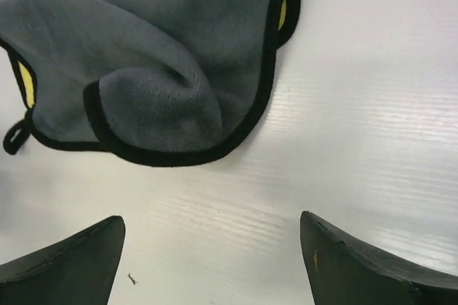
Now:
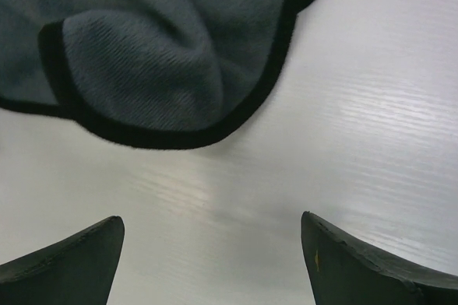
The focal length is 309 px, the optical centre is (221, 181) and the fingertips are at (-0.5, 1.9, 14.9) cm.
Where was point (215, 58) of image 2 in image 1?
[210, 93]
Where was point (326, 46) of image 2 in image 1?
[306, 72]
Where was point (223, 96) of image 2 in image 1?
[222, 121]
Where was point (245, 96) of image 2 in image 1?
[242, 119]
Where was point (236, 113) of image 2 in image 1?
[235, 134]
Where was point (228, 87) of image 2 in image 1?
[226, 113]
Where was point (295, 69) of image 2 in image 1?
[283, 93]
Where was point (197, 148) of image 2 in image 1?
[204, 164]
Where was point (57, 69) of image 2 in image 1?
[95, 115]
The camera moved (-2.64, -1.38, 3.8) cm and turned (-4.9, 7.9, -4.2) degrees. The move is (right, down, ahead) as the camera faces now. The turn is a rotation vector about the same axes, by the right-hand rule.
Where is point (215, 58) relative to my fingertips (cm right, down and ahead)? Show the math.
Match in image 1: (210, 93)
Lens distortion: small
Corrected for the turn = (210, 93) rotated by (4.9, -7.9, 4.2) degrees = (174, 60)
Shift in x = 174 - 215 = -41 px
Pixels from centre = 174 - 221 = -47 px
Depth = (focal length · move right - pixels from centre · move ahead) / shift = (309 · (-2.64) - (-47) · 3.8) / (-41) = (-815.76 - (-178.6)) / (-41) = -637.16 / (-41) = 15.5 cm
Right of the camera = (x - centre x) · depth / focal length = (215 - 221) · 15.5 / 309 = -0.3 cm
Down from the camera = (y - centre y) · depth / focal length = (58 - 181) · 15.5 / 309 = -6.2 cm
Offset = (right, down, depth) - fingertips = (-0.3, -6.2, 15.5) - (-0.5, 1.9, 14.9) = (0.2, -8.1, 0.6) cm
Would closing now pinch that exact spot? no
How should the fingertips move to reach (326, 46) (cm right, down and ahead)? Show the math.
Match in image 1: (306, 72)
Lens distortion: small
Corrected for the turn = (306, 72) rotated by (4.9, -7.9, 4.2) degrees = (272, 50)
Shift in x = 272 - 326 = -54 px
Pixels from centre = 272 - 221 = 51 px
Depth = (focal length · move right - pixels from centre · move ahead) / shift = (309 · (-2.64) - 51 · 3.8) / (-54) = (-815.76 - 193.8) / (-54) = -1009.56 / (-54) = 18.7 cm
Right of the camera = (x - centre x) · depth / focal length = (326 - 221) · 18.7 / 309 = 6.4 cm
Down from the camera = (y - centre y) · depth / focal length = (46 - 181) · 18.7 / 309 = -8.2 cm
Offset = (right, down, depth) - fingertips = (6.4, -8.2, 18.7) - (-0.5, 1.9, 14.9) = (6.9, -10.1, 3.8) cm
Would closing now pinch that exact spot? no
